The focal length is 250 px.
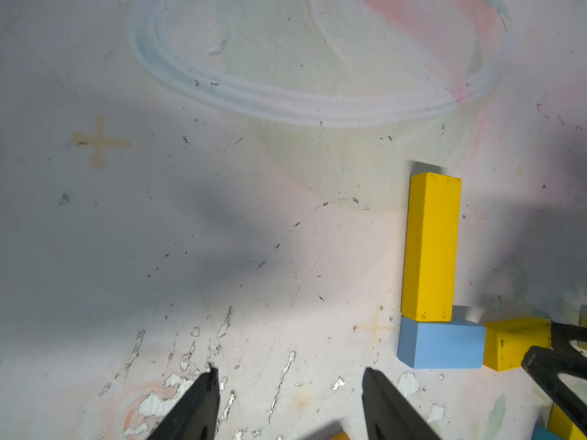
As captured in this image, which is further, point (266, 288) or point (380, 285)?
point (380, 285)

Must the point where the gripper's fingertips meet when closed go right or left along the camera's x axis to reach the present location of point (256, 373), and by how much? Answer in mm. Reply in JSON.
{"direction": "left", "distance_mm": 21}

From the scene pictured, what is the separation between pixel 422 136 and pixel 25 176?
8.80 inches

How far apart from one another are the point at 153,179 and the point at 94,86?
1.86 inches

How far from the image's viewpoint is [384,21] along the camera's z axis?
170 mm

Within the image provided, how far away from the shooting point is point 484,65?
7.72 inches

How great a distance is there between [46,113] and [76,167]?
0.98 inches

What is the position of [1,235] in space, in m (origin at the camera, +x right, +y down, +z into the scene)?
(-0.129, 0.007, 0.108)

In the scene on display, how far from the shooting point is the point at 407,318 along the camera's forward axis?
0.531 ft

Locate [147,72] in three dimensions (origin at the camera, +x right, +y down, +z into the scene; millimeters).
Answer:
(-74, -69, 127)

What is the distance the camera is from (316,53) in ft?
0.51

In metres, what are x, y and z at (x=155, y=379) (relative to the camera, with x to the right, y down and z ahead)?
(-0.071, 0.077, 0.123)

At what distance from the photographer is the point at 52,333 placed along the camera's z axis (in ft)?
0.36

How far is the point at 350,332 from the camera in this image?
0.510 ft

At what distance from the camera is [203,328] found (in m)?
0.13

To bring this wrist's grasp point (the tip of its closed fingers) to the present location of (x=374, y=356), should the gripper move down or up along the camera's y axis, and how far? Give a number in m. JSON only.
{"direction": "down", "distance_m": 0.030}

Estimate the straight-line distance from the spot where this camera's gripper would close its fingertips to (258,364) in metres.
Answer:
0.06

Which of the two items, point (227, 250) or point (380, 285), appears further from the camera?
point (380, 285)

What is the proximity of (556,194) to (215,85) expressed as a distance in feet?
0.94

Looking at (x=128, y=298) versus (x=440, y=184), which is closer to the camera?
(x=128, y=298)

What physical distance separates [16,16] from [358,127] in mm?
174

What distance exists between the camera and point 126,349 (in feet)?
0.39

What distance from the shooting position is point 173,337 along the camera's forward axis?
0.13 m

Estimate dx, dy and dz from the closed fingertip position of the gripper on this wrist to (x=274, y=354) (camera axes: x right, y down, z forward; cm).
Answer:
(-1.0, 1.8, 4.9)

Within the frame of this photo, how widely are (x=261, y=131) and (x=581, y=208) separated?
295 millimetres
